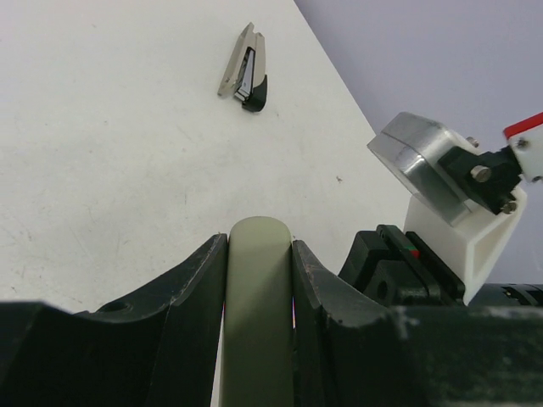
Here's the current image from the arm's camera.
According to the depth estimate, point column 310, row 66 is 61.8 cm from the camera.
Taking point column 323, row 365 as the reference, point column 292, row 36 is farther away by 56.0 cm.
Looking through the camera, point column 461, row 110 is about 58.4 cm away.
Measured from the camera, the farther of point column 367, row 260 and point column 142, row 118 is point column 142, row 118.
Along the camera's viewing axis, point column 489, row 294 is 16.0 cm out.
